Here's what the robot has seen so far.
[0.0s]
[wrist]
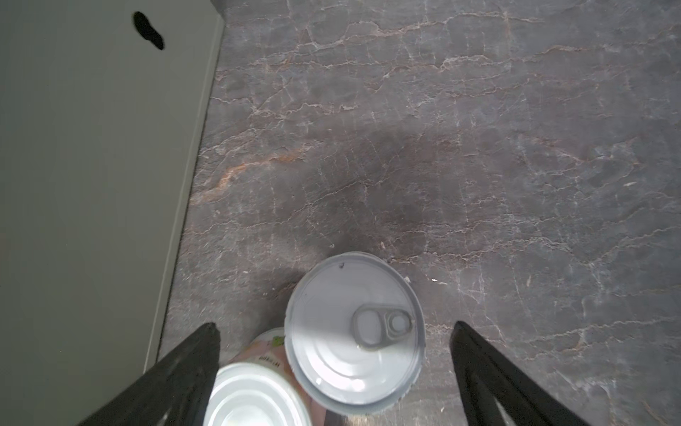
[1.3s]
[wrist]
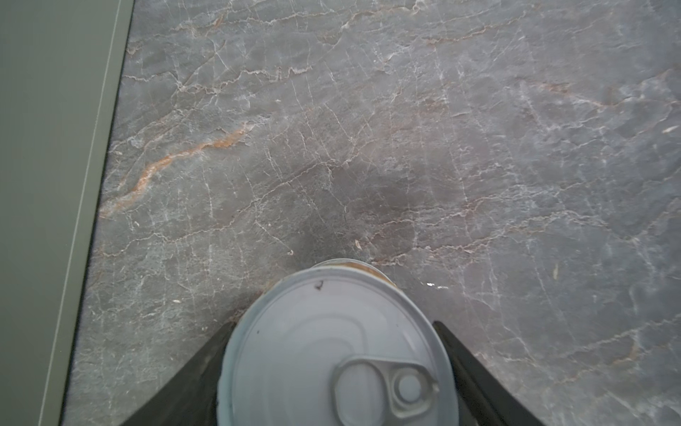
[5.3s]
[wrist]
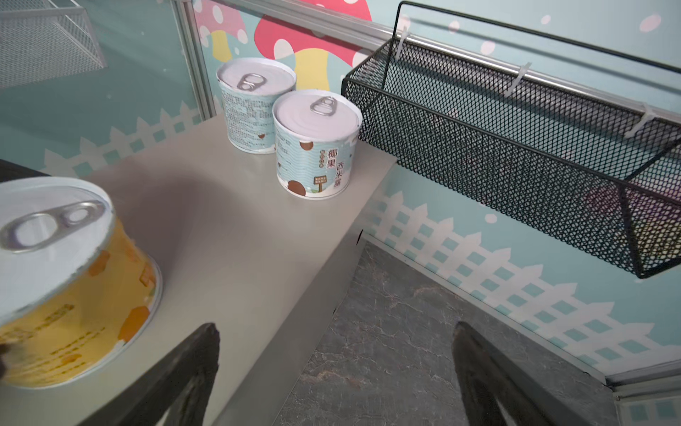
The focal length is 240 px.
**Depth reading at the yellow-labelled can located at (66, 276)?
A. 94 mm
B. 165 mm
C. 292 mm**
A.

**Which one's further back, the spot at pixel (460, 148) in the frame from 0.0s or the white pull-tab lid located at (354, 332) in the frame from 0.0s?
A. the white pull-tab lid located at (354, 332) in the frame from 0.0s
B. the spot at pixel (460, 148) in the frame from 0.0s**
B.

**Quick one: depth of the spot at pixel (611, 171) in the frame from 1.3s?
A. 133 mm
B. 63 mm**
A.

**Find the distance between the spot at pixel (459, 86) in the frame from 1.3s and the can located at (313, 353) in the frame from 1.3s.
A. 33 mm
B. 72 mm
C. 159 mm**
C.

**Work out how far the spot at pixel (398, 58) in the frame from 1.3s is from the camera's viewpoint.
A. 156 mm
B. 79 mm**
A.

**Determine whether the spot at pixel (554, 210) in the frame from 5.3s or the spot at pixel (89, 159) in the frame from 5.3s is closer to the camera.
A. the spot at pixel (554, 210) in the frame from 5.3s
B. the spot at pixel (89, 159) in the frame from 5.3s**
A.

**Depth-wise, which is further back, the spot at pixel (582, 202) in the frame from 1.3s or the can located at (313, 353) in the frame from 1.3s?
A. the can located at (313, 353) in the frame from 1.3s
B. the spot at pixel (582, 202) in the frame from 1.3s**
B.

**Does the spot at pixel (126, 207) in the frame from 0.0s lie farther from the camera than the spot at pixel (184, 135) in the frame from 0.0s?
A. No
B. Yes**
A.

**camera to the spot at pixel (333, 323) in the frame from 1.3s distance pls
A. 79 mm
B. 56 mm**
A.

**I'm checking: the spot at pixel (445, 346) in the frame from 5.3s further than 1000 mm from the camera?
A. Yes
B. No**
B.

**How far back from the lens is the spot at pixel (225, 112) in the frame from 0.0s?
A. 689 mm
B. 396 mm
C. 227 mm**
C.

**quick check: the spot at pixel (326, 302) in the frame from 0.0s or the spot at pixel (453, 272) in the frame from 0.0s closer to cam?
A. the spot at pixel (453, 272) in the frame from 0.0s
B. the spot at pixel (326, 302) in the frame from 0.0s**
B.

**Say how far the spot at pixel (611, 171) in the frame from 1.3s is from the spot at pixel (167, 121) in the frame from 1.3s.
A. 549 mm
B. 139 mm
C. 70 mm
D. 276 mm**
D.

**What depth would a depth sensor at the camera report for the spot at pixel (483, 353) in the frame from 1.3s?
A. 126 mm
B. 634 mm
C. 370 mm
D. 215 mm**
A.

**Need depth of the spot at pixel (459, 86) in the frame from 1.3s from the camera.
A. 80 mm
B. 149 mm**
B.

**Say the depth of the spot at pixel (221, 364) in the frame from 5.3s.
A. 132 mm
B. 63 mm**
A.

